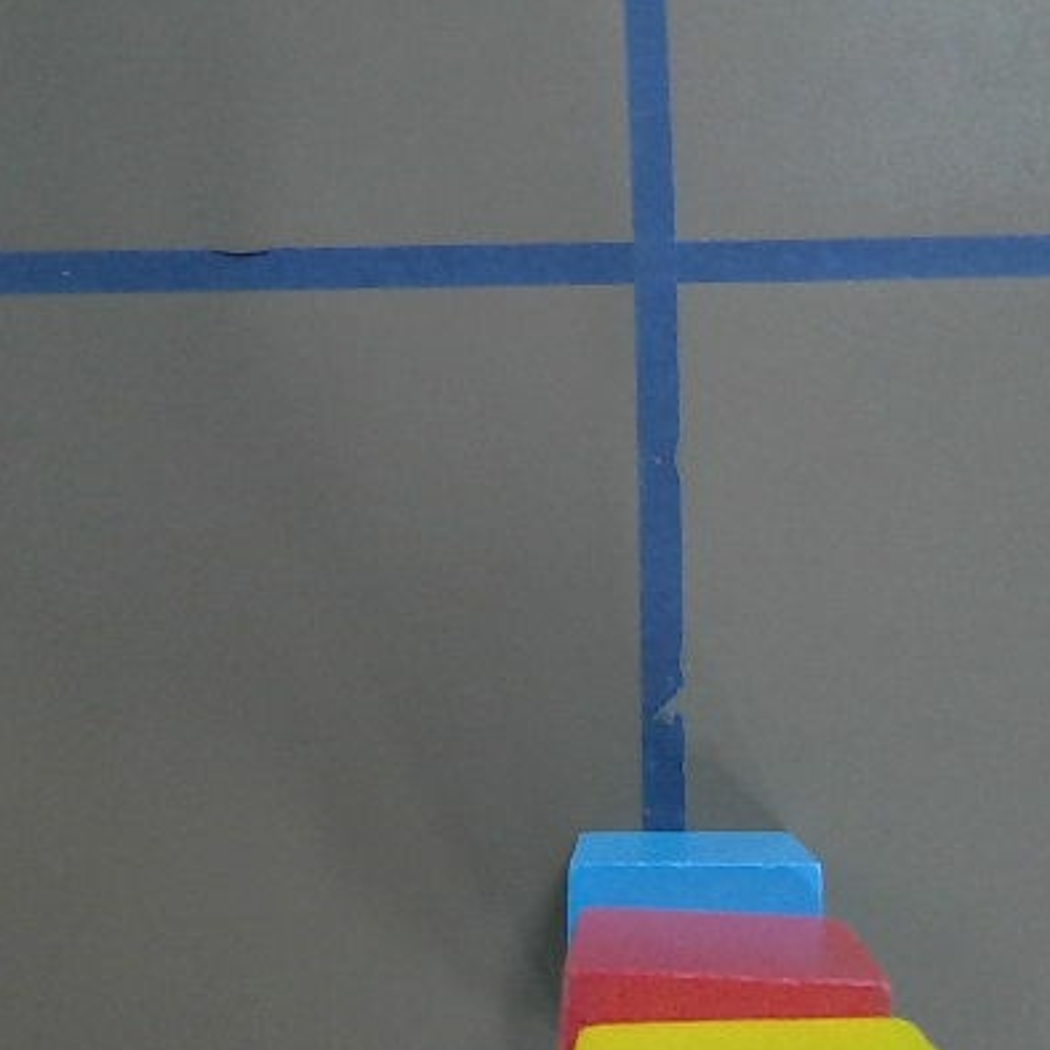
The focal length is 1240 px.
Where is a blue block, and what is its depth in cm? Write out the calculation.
Location: (768, 872)
Edge pixels: (568, 882), (821, 866)
Span in pixels = √((821 − 568)² + (882 − 866)²) = 254 px
Real span ≈ 4.7 cm
Distance from the camera = focal length × real span ÷ span in pixels = 1240 × 4.7 ÷ 254 = 22.9 cm
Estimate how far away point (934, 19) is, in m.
0.289
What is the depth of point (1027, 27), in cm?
29.0
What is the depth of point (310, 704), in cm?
27.9
